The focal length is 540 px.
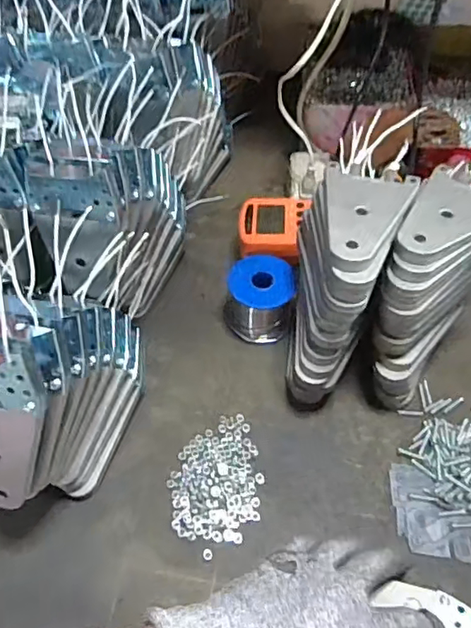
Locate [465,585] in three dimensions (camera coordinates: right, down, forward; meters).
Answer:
(0.162, 0.191, 0.407)

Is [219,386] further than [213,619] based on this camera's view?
Yes

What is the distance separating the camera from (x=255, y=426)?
0.478 metres

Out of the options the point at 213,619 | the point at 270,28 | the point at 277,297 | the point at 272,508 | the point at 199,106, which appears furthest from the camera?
the point at 270,28

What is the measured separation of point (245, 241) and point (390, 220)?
18.3cm

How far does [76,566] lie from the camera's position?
0.409m

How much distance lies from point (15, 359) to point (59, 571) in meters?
0.202

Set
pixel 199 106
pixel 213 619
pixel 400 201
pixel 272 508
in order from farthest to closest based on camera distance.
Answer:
1. pixel 199 106
2. pixel 272 508
3. pixel 400 201
4. pixel 213 619

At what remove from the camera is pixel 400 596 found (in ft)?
1.252

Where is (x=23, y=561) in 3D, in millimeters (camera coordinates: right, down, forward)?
(-161, 184, 407)

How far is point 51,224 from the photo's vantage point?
0.405 m

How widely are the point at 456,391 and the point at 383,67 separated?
0.425m

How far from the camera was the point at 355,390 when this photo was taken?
0.501 metres

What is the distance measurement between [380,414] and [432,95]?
38.6 cm

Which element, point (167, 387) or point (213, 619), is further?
point (167, 387)

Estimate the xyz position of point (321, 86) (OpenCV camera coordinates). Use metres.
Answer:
(0.105, -0.285, 0.663)

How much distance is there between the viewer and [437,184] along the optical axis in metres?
0.416

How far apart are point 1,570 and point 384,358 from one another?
0.335 metres

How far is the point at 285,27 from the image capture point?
0.744 metres

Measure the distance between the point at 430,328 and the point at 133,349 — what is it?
24.4 cm

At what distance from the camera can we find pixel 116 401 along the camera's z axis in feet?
1.430

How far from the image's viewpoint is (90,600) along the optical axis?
1.297 ft
